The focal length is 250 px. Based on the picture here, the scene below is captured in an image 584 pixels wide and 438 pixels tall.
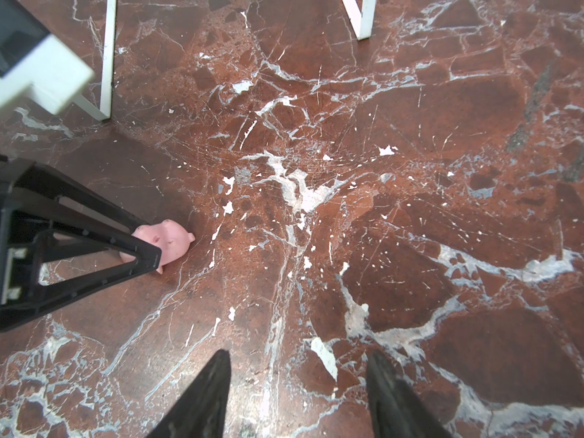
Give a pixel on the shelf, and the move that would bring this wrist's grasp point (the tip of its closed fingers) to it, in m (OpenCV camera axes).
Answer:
(105,76), offset (-0.216, -0.206, 0.196)

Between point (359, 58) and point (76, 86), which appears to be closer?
point (76, 86)

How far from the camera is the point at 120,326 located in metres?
0.200

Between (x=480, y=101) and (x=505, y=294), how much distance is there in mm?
149

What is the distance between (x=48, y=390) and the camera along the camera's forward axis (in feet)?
0.637

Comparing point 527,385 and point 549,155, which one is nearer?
point 527,385

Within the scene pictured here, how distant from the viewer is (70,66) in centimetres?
12.8

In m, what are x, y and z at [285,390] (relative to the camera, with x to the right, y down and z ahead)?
(-0.005, 0.110, 0.168)

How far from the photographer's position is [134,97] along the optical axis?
0.275 metres

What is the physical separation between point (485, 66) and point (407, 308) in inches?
8.33

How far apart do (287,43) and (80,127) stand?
241mm

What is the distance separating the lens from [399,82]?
227 mm

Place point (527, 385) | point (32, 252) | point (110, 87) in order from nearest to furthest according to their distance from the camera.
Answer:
point (32, 252), point (527, 385), point (110, 87)

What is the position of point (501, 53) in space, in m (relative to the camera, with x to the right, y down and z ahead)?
(0.187, -0.139, 0.219)

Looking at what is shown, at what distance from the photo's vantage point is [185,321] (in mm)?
193

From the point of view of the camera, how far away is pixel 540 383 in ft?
0.484

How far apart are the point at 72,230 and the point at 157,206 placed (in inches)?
3.79

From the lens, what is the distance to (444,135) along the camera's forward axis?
0.205 meters
